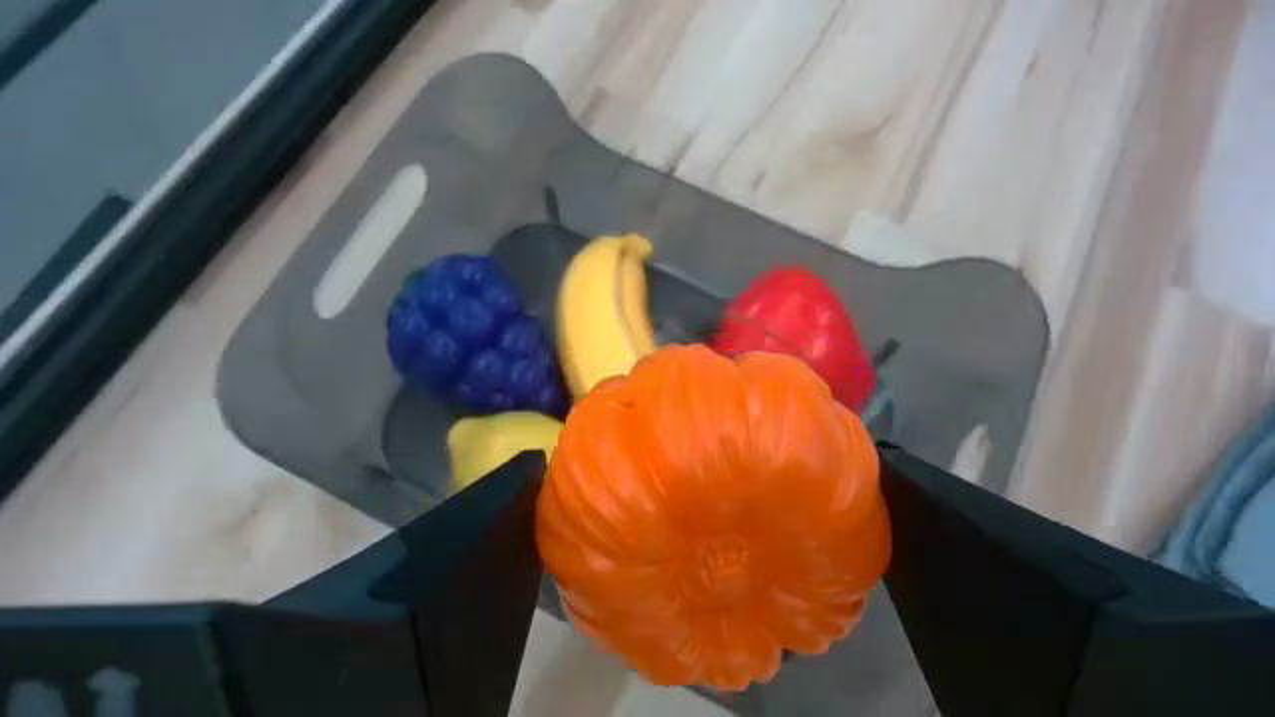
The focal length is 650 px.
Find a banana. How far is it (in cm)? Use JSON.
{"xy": [604, 315], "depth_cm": 21.9}
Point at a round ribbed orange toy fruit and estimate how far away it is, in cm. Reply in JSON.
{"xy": [714, 520], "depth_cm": 8.1}
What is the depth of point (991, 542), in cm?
7.1
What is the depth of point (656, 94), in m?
0.301
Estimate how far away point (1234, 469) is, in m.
0.238
